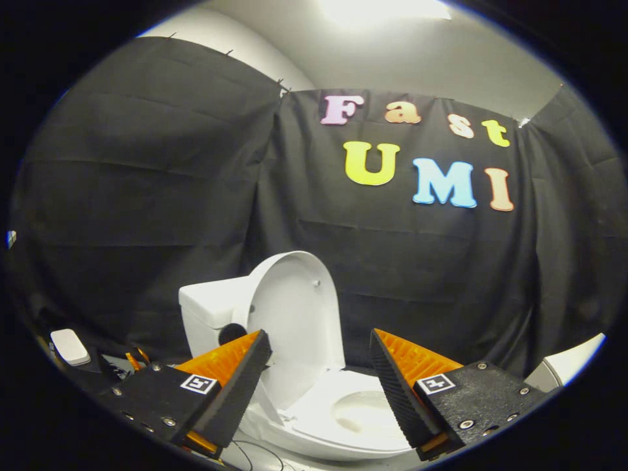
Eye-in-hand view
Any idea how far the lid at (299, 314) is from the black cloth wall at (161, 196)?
37.1 inches
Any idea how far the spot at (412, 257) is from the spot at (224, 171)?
50.2 inches
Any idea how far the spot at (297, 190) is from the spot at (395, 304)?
40.6 inches
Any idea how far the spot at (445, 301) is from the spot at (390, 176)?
37.7 inches
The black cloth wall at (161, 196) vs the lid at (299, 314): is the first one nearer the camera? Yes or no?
no
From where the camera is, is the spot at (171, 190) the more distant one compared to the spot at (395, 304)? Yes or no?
no
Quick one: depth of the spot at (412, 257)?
44.5 inches
